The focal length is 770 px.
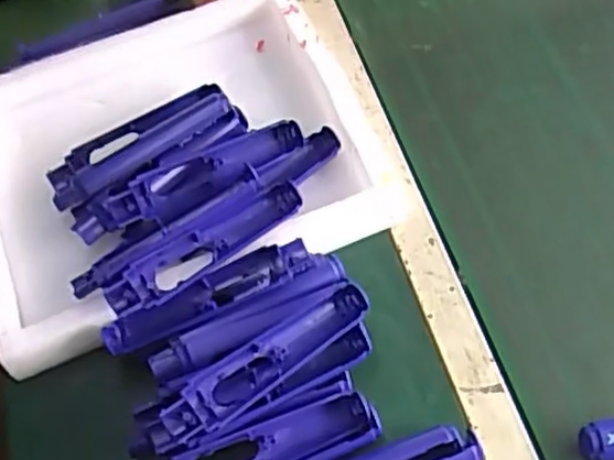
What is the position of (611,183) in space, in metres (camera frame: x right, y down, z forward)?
(0.277, -0.043, 0.689)

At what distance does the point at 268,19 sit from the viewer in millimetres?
773

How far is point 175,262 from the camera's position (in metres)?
0.64

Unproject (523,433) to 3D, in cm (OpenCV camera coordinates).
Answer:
(16.7, 15.8, 58.6)

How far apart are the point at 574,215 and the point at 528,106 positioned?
0.13 metres

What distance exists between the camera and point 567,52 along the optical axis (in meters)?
0.77

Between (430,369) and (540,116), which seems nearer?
(430,369)

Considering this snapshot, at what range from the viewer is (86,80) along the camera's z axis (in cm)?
77.0

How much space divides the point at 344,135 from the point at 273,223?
0.12 meters

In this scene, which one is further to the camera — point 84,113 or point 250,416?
point 84,113

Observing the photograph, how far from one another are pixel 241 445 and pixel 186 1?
18.15 inches

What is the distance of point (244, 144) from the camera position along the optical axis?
26.92 inches

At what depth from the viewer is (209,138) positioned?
2.255 feet

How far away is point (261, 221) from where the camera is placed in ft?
2.13

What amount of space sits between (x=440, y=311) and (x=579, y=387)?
0.411 ft

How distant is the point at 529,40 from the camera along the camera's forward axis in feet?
2.59

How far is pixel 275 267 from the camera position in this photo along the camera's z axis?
2.083 feet

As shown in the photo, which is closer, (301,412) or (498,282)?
(301,412)

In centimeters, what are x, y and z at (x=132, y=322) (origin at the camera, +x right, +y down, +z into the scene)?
(-14.0, 7.5, 62.3)

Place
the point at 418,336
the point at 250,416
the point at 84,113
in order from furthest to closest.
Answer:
the point at 84,113 > the point at 418,336 > the point at 250,416

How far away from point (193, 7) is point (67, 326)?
0.35 metres

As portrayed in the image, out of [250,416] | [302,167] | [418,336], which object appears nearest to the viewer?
[250,416]

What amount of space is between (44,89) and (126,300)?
0.906 feet
